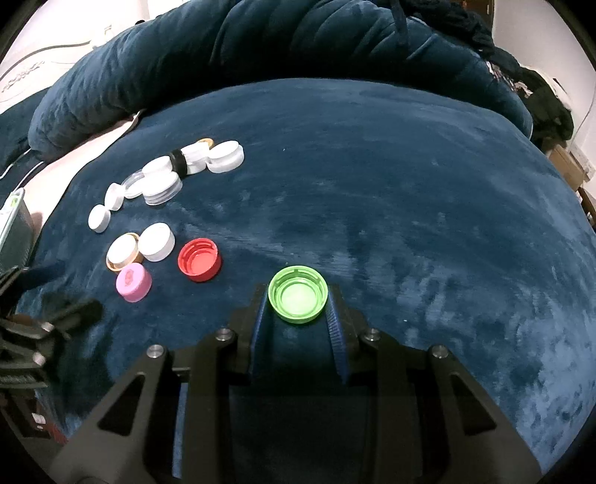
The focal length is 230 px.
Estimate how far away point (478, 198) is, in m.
0.182
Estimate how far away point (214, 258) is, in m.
0.145
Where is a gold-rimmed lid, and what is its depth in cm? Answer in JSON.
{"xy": [125, 251], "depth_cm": 14.6}
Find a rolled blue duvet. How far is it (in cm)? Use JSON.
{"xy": [261, 45], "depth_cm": 35.7}
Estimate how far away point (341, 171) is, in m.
0.211
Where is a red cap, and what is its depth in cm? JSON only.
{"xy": [199, 259], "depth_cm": 14.9}
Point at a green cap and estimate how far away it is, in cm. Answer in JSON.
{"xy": [298, 294], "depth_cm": 12.3}
